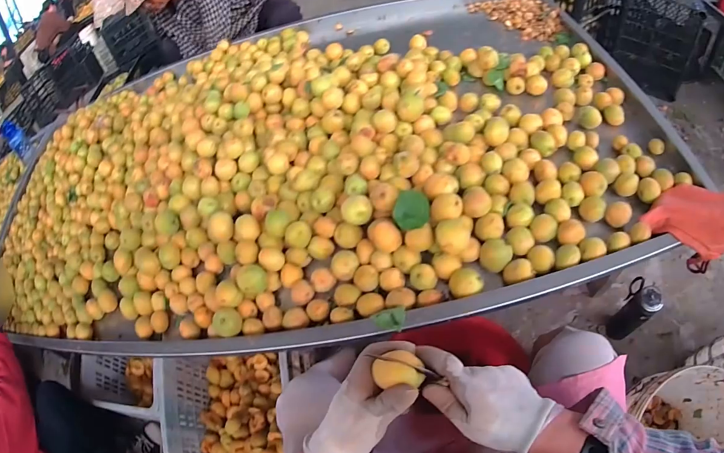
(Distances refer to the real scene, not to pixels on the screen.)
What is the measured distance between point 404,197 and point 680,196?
0.50 metres

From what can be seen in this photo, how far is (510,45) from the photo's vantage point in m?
0.90

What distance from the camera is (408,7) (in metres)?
1.09

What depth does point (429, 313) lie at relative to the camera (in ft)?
1.66

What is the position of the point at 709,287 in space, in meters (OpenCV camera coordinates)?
(0.993, 0.228, 0.730)

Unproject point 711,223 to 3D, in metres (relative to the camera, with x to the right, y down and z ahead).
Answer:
(0.569, 0.016, 0.414)

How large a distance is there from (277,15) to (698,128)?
1876mm

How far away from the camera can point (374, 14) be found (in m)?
1.10

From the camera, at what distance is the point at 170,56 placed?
64.10 inches

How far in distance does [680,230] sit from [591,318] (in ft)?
1.54

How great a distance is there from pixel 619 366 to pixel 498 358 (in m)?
0.35

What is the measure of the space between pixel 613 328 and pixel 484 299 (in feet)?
1.78

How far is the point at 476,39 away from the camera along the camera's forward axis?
951 millimetres

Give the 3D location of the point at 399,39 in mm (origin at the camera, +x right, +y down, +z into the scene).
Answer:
(100, -593, 1082)

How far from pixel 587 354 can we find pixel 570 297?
20.98 inches

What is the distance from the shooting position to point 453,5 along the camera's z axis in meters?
1.05

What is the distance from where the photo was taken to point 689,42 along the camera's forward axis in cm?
91.1

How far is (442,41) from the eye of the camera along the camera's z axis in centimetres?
99.4
